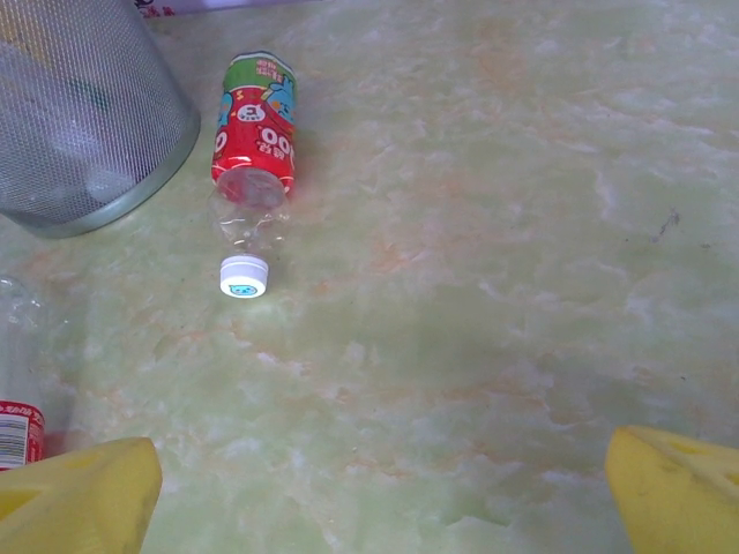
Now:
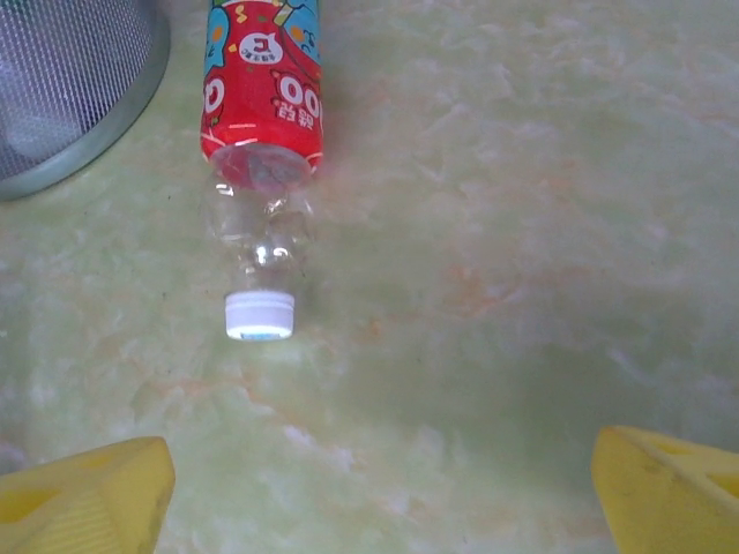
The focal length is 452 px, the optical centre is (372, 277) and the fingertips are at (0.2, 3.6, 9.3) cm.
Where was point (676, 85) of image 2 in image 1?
[533, 121]
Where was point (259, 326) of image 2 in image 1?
[241, 277]
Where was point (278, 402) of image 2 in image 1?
[255, 338]
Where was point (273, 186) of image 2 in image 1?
[257, 197]
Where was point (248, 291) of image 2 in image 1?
[236, 255]
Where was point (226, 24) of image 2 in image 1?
[231, 101]
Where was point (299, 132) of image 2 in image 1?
[274, 161]
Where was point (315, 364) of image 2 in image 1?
[281, 312]
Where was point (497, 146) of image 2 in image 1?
[413, 168]
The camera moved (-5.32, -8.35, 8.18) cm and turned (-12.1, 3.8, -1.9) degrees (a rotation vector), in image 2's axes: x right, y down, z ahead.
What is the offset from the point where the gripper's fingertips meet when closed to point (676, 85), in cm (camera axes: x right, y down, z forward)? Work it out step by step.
In image 1: (533, 121)
Lens distortion: small
Corrected for the turn = (533, 121) rotated by (12.1, -3.8, 1.9) degrees = (521, 15)
Shift in x = 521 − 676 = -155 px
Pixels from centre = 521 − 372 = 149 px
Depth = (focal length × move right − pixels from centre × move ahead) / shift = (452 × (-5.32) − 149 × 8.18) / (-155) = (-2404.64 − 1218.82) / (-155) = -3623.46 / (-155) = 23.4 cm
Right of the camera ≈ 16.0 cm
Down from the camera ≈ -10.1 cm
Offset = (right, down, depth) − fingertips = (16.0, -10.1, 23.4) − (0.2, 3.6, 9.3) = (15.8, -13.7, 14.1) cm
Would the fingertips close on that exact spot? no
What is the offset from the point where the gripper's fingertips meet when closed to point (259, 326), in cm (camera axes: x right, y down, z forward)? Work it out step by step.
In image 1: (241, 277)
Lens distortion: small
Corrected for the turn = (241, 277) rotated by (12.1, -3.8, 1.9) degrees = (206, 174)
Shift in y = 174 − 326 = -152 px
Pixels from centre = 174 − 277 = -103 px
Depth = (focal length × move down − pixels from centre × move ahead) / shift = (452 × (-8.35) − (-103) × 8.18) / (-152) = (-3774.2 − (-842.54)) / (-152) = -2931.66 / (-152) = 19.3 cm
Right of the camera = (x − centre x) × depth / focal length = (259 − 372) × 19.3 / 452 = -4.8 cm
Down from the camera = (y − centre y) × depth / focal length = (326 − 277) × 19.3 / 452 = 2.1 cm
Offset = (right, down, depth) − fingertips = (-4.8, 2.1, 19.3) − (0.2, 3.6, 9.3) = (-5.0, -1.5, 10.0) cm
Would the fingertips close on that exact spot? no
